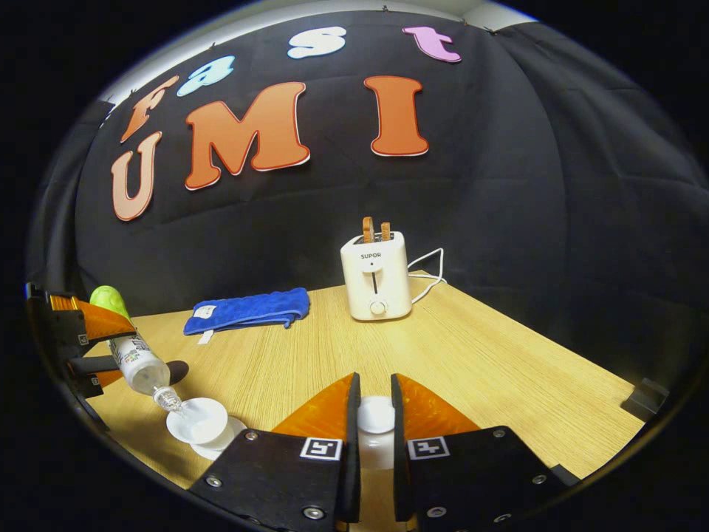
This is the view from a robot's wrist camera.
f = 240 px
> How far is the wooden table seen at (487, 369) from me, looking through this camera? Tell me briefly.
Close to 9.8 inches.
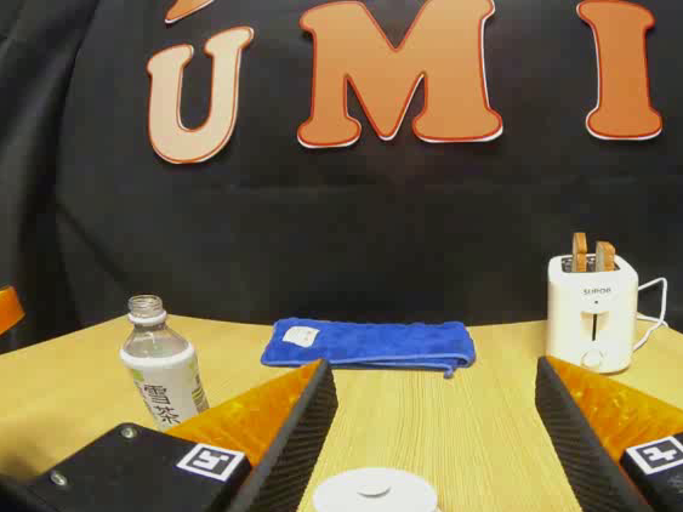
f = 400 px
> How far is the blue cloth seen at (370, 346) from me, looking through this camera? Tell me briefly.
Close to 25.2 inches.
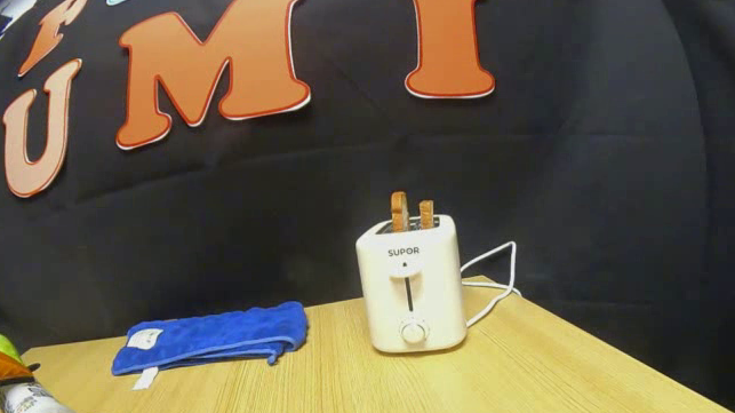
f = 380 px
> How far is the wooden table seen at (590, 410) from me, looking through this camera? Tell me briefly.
Close to 9.1 inches.
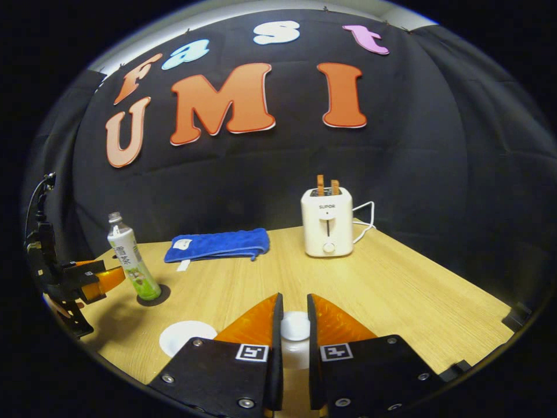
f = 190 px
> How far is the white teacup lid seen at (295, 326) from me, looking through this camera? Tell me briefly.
Close to 4.0 inches.
